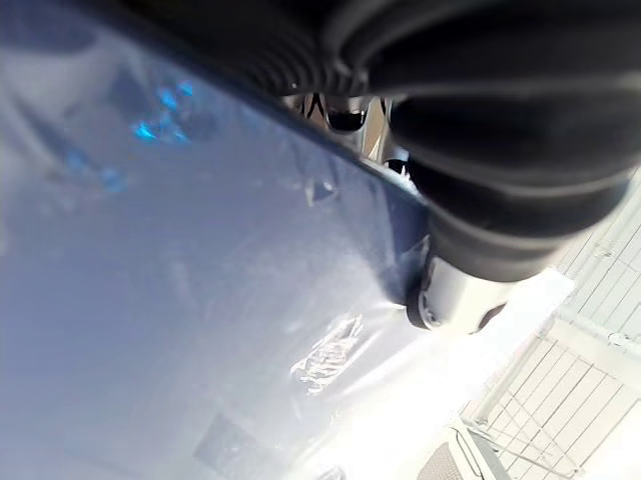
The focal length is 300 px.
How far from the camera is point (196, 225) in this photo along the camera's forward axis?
7.1cm

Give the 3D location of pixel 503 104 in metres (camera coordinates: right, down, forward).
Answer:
(0.029, -0.024, 0.052)

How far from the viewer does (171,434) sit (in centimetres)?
10.3

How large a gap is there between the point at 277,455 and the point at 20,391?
4.20 inches

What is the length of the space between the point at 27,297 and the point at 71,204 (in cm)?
2.3

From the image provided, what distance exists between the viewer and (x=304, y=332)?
102 mm

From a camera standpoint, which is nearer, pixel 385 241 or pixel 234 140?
pixel 234 140

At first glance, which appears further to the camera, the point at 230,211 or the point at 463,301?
the point at 463,301

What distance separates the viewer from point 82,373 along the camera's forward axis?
7.8 cm

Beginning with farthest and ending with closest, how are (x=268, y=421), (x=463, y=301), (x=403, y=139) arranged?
(x=268, y=421), (x=463, y=301), (x=403, y=139)

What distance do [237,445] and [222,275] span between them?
86 mm

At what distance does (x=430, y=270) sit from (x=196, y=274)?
0.227ft

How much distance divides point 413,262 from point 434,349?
62mm

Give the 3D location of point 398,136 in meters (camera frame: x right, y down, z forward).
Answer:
(0.016, -0.026, 0.071)

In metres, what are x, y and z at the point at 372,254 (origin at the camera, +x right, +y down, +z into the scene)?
(0.013, 0.002, 0.097)

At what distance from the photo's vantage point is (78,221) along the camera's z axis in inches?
2.46

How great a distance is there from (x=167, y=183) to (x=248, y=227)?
20 millimetres

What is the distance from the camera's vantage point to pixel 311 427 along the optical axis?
0.458 feet

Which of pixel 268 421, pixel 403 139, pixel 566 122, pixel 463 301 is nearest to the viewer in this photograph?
pixel 566 122

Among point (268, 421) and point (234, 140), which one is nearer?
point (234, 140)

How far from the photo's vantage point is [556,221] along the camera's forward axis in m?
0.063

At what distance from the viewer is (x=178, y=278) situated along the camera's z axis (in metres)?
0.075

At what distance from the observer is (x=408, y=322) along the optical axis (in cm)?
12.5
